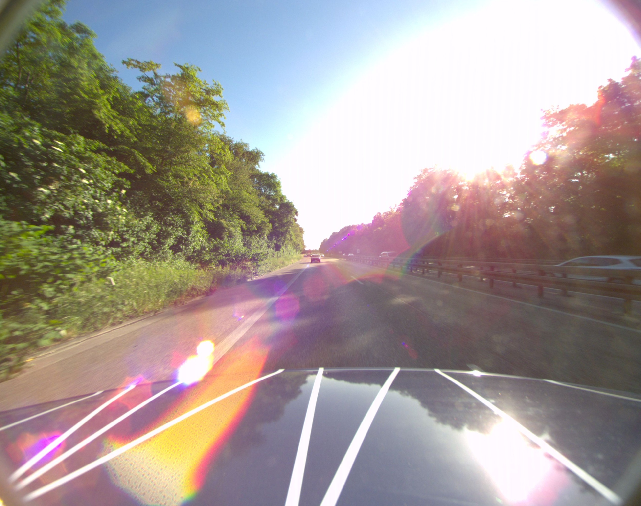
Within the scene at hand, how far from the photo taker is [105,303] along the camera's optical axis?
15.9 feet

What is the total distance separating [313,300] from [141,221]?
882 cm

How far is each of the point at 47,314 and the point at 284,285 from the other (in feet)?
27.5

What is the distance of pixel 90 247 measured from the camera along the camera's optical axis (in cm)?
849

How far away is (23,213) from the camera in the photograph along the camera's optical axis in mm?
6094

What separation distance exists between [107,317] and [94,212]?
15.9ft

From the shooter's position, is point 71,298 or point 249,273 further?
point 249,273

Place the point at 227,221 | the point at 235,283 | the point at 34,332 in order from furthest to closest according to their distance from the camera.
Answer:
the point at 227,221 > the point at 235,283 > the point at 34,332

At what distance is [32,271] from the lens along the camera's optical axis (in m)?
4.09

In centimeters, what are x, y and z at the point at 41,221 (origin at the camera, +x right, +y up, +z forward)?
(-774, 94, 622)

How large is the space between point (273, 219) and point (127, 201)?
1077 inches

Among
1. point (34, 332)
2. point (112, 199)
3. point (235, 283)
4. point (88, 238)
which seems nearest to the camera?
point (34, 332)

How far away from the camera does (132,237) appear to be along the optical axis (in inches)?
390

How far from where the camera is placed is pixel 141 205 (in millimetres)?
10378

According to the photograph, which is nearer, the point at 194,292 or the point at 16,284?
the point at 16,284

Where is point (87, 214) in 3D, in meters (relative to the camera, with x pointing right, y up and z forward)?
(-7.60, 1.32, 7.29)

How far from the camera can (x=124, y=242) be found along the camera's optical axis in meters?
10.3

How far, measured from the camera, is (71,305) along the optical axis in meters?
4.84

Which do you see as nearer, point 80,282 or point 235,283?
point 80,282

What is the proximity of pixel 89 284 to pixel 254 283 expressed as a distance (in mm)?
8404

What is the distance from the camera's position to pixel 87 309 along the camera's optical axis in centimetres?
483

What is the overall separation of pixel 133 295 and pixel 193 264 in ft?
27.7

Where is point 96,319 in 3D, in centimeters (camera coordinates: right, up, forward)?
(-493, -140, 493)
